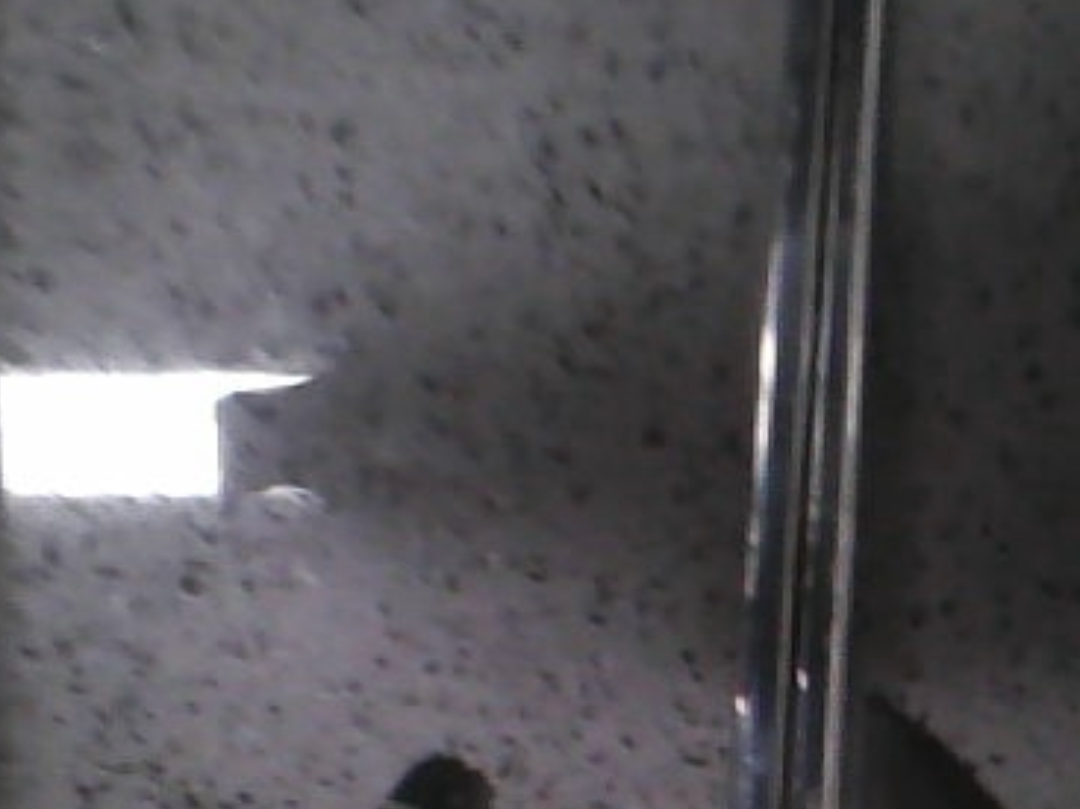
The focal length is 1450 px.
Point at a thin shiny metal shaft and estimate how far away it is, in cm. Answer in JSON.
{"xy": [798, 569], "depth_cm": 17.1}
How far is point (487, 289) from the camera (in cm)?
16.1
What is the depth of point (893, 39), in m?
0.157
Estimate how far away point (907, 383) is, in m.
0.166
